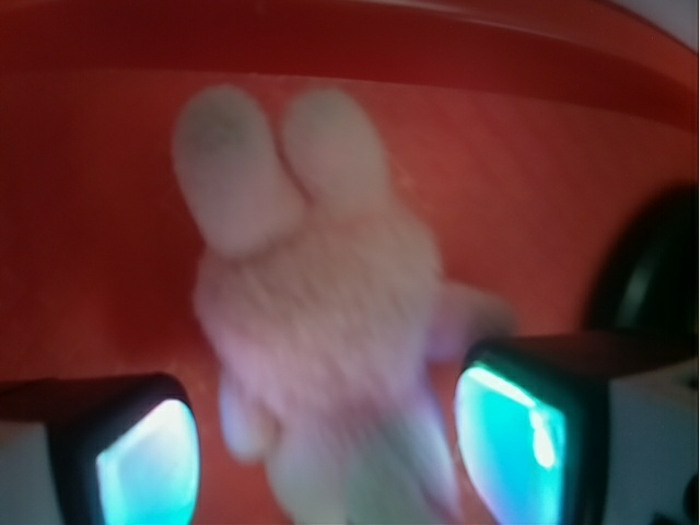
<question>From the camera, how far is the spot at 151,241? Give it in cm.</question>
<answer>7 cm</answer>
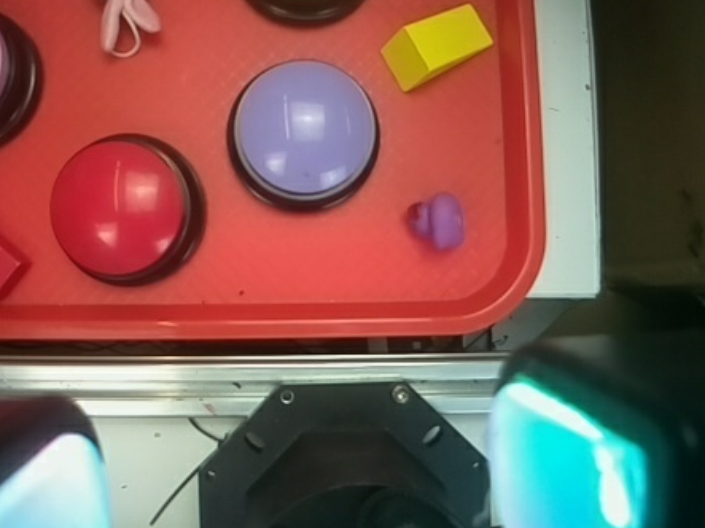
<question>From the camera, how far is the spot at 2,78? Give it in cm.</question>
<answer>26 cm</answer>
